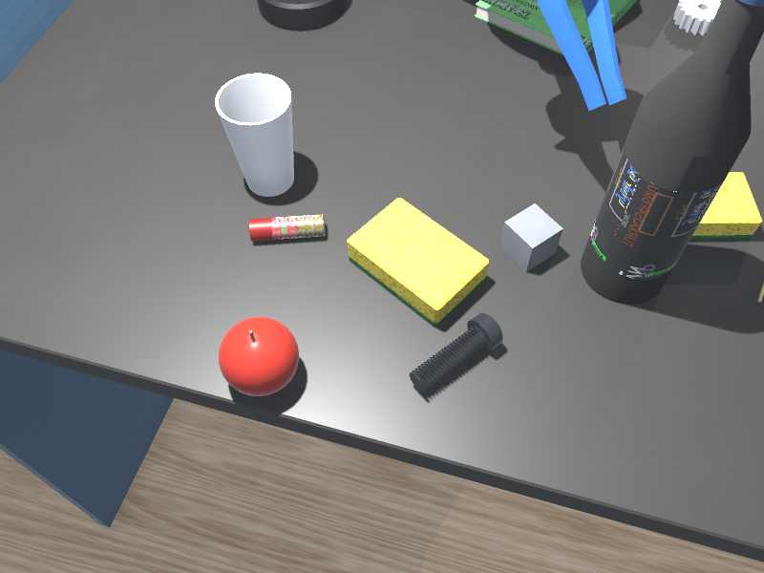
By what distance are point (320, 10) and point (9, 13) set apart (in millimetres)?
352

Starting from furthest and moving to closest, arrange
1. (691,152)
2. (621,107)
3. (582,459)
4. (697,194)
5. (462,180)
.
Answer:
(621,107), (462,180), (582,459), (697,194), (691,152)

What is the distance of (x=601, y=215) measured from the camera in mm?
580

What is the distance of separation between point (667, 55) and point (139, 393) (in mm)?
1039

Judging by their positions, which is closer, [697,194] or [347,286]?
[697,194]

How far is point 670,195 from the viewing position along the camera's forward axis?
502mm

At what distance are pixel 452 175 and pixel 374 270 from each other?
0.501ft

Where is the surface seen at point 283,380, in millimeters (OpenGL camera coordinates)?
(-78, -74, -549)

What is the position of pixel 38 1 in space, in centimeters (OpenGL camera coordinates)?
(-40.9, 33.9, -82.7)

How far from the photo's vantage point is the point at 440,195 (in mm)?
696

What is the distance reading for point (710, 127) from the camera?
456 mm

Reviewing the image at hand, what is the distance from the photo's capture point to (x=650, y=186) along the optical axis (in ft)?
1.66

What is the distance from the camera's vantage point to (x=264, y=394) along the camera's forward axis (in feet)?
1.82

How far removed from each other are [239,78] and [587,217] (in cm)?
35.6

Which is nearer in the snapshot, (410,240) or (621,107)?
(410,240)

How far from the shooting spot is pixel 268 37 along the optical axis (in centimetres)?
83.8

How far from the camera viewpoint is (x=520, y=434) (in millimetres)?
556
